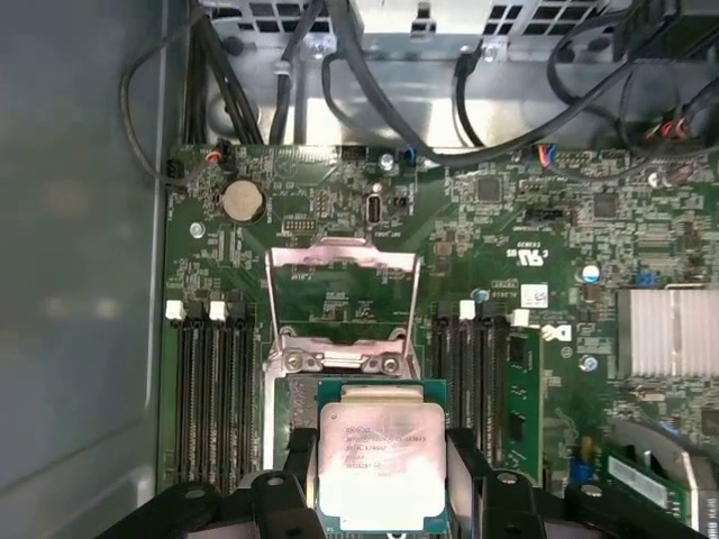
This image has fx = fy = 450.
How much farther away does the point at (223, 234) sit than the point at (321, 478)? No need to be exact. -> 3 inches
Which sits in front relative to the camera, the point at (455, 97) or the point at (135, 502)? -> The point at (135, 502)
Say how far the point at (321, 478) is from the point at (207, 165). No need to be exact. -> 6 inches
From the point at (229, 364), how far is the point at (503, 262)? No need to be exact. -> 6 inches
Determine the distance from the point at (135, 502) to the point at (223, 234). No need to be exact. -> 5 inches
